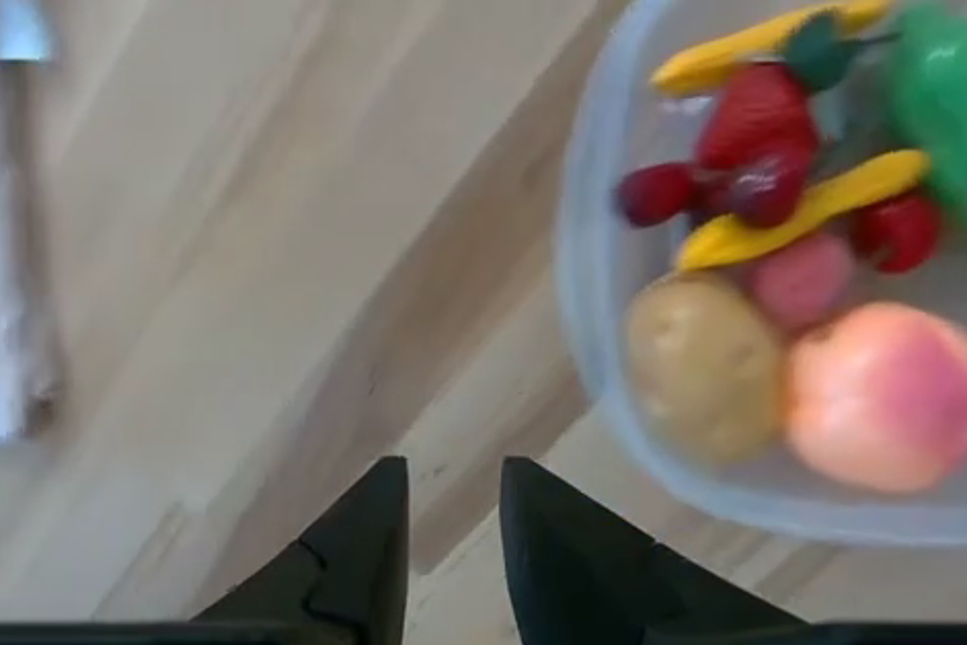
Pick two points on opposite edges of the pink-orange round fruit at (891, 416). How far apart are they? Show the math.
True size ~ 5.4 cm
Opposite edges: (891, 302), (891, 491)
Size in the image = 491 - 302 = 189 px
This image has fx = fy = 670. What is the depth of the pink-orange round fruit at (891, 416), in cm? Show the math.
Distance from the camera = focal length * true size / size in the image = 670 * 5.4 / 189 = 19.1 cm
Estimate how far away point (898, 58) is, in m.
0.178
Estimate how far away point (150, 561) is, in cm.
30.1
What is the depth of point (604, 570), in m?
0.067
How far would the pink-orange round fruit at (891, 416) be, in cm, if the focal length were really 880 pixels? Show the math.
Distance from the camera = focal length * true size / size in the image = 880 * 5.4 / 189 = 25.1 cm
